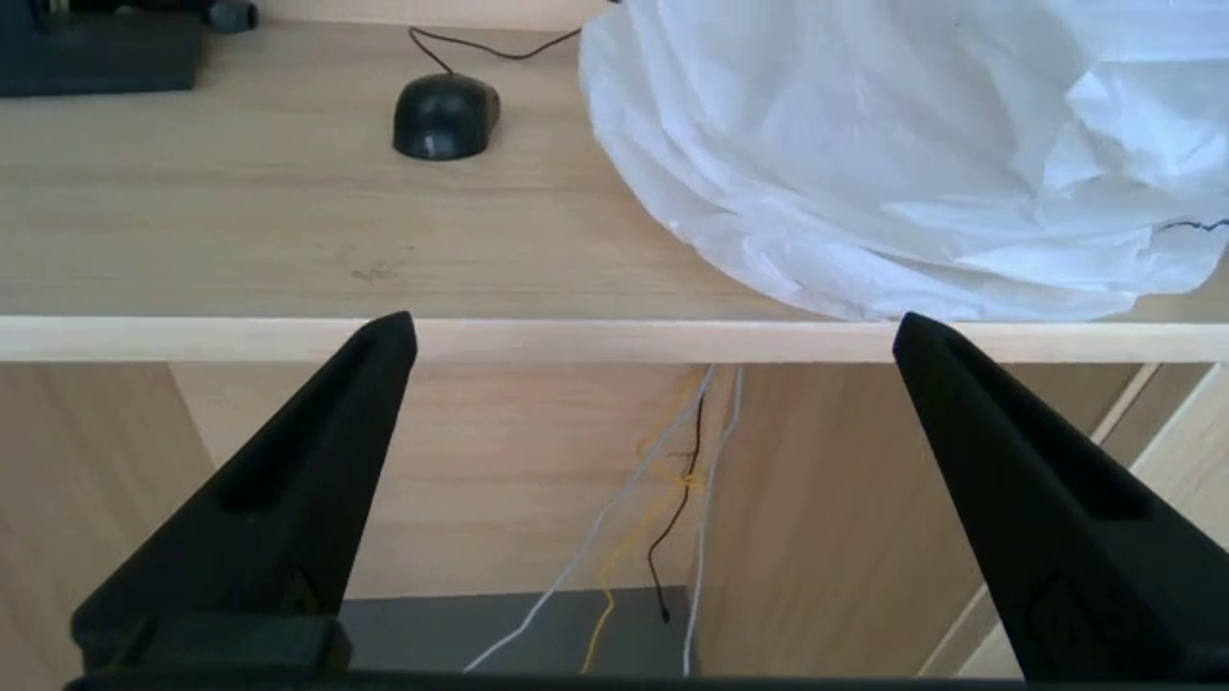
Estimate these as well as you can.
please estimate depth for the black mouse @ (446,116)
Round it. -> The depth is 32 centimeters.
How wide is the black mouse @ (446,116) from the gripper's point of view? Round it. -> Roughly 5 centimeters.
